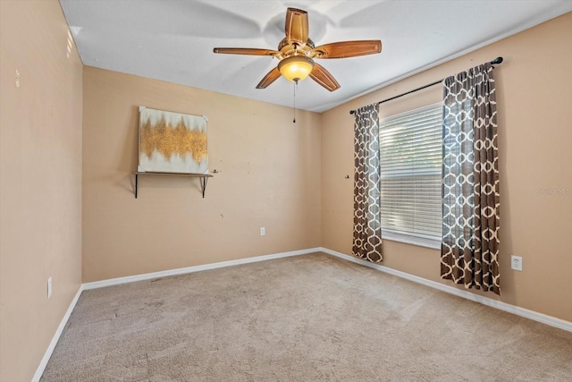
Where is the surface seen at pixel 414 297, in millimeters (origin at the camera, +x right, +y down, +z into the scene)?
(1292, 1071, 2600)

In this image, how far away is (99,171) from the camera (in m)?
2.92

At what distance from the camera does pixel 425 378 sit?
147 cm

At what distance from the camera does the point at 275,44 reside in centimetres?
250

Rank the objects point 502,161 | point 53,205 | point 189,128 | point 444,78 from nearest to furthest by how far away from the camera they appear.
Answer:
point 53,205 → point 502,161 → point 444,78 → point 189,128

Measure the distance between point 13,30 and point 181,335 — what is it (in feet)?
6.69

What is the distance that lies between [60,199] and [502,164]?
375 centimetres

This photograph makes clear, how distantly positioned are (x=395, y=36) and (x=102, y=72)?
10.3 ft

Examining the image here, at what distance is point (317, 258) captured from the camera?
4059 millimetres

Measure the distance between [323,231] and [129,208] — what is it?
117 inches

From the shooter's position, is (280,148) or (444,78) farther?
(280,148)

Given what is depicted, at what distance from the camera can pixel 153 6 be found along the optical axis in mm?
1968

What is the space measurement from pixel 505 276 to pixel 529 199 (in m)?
0.71

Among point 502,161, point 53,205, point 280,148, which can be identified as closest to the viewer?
point 53,205

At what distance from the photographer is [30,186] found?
1.43 metres

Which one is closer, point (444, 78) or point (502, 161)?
point (502, 161)

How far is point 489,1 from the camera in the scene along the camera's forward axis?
191cm

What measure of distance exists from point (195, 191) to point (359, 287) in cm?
239

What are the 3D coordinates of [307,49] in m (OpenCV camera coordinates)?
(0.18, -1.15, 2.10)

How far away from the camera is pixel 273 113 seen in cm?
416

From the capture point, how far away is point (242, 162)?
3865 millimetres

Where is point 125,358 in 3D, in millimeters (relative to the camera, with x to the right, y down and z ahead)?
(-1034, 1077, 1663)

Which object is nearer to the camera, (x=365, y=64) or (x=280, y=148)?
(x=365, y=64)
